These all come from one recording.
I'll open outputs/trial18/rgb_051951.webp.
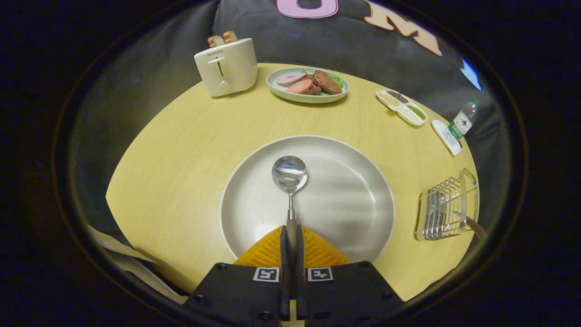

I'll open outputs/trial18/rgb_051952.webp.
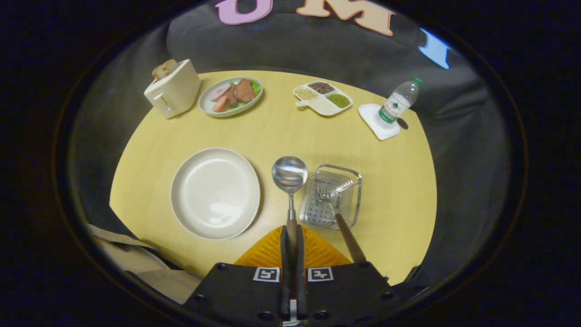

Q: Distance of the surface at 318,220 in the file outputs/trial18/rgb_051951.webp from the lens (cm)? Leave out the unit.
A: 17.2
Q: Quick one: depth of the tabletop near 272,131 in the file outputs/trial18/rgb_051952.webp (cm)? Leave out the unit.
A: 36.1
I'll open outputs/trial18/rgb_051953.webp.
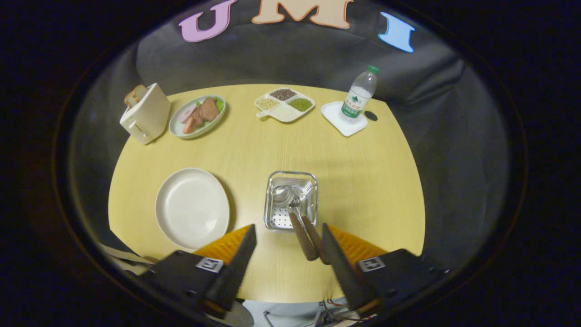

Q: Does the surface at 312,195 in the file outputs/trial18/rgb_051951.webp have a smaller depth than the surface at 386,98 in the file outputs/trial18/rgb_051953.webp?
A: yes
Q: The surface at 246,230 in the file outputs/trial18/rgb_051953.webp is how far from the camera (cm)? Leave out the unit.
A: 12.3
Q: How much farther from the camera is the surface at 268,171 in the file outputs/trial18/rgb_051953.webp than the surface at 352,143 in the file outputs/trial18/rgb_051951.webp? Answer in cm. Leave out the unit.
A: 9.8
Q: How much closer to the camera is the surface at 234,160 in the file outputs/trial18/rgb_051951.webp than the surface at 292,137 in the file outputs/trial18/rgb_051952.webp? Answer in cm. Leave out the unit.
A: 13.5
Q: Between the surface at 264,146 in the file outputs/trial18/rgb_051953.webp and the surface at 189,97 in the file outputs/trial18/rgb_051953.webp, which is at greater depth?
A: surface at 189,97 in the file outputs/trial18/rgb_051953.webp
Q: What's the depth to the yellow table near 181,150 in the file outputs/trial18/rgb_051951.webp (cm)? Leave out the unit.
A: 23.4
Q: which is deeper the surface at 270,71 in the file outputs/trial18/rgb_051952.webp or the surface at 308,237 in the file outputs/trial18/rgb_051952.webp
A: surface at 270,71 in the file outputs/trial18/rgb_051952.webp
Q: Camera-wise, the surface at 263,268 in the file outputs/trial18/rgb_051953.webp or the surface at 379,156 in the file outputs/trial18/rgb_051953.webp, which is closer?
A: surface at 263,268 in the file outputs/trial18/rgb_051953.webp
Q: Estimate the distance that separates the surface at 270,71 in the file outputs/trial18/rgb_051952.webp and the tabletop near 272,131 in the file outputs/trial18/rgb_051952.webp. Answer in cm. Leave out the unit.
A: 43.7
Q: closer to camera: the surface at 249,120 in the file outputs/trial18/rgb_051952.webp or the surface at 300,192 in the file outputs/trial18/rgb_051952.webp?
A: surface at 300,192 in the file outputs/trial18/rgb_051952.webp
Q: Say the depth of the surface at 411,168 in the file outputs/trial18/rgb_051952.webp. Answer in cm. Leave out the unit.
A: 34.4
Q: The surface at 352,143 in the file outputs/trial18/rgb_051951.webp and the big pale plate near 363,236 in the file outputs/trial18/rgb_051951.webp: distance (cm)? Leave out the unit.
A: 17.3
